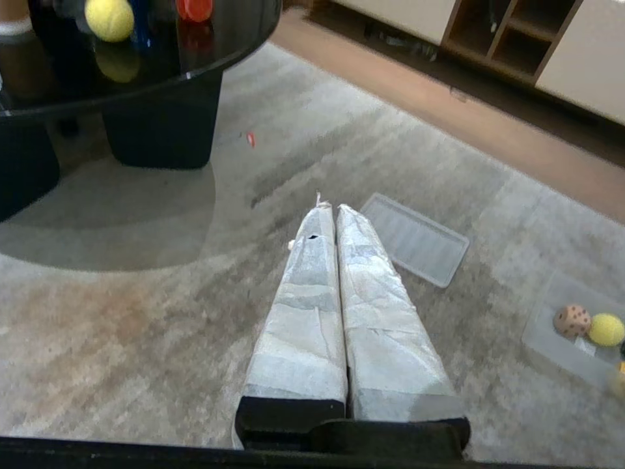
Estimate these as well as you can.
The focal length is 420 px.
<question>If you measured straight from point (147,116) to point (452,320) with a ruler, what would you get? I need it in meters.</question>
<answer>Approx. 0.818 m.</answer>
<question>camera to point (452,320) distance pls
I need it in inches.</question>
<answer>Approx. 35.3 in.</answer>
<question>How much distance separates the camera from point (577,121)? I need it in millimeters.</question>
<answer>Approx. 1606 mm.</answer>
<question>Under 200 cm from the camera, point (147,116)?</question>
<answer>Yes.</answer>
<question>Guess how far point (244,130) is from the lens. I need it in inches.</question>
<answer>Approx. 49.3 in.</answer>
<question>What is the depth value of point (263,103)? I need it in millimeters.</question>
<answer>Approx. 1368 mm.</answer>
